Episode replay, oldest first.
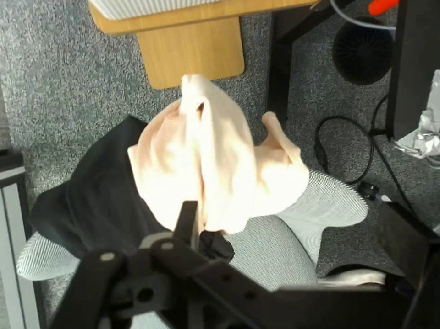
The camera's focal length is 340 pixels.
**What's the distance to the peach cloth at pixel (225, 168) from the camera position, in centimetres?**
29.3

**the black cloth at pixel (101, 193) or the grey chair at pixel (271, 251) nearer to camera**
black cloth

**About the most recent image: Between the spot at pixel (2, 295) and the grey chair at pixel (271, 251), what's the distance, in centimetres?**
103.4

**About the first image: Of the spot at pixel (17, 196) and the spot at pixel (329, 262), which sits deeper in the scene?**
spot at pixel (329, 262)

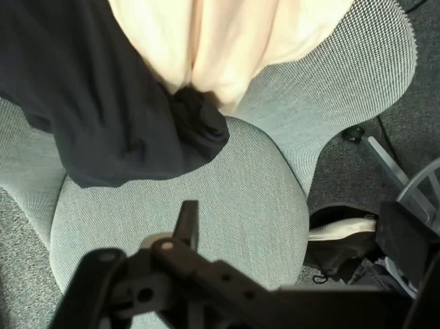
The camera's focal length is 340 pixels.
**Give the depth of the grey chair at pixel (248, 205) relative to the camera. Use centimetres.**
57.2

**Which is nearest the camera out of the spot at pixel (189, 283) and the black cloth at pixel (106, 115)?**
spot at pixel (189, 283)

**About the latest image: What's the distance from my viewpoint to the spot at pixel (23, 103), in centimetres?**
18.2

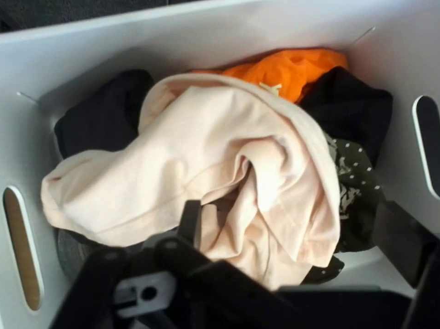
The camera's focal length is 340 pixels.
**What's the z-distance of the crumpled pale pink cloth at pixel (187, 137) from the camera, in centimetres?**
22.0

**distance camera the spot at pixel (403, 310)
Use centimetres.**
8.6

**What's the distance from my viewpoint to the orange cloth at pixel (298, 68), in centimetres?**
34.8

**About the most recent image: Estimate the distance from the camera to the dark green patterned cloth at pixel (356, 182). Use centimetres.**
33.0

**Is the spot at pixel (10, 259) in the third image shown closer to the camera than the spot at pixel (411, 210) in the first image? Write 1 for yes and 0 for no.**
1

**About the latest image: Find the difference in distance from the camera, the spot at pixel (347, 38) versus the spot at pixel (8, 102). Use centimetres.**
7.4

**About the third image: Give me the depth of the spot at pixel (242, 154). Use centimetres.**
22.0

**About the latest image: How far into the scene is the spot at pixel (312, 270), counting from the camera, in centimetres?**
36.8

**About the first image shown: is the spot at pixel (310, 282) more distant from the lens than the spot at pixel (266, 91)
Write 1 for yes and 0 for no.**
0

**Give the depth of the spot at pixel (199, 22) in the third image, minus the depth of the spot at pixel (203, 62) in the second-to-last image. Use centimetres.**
3.7

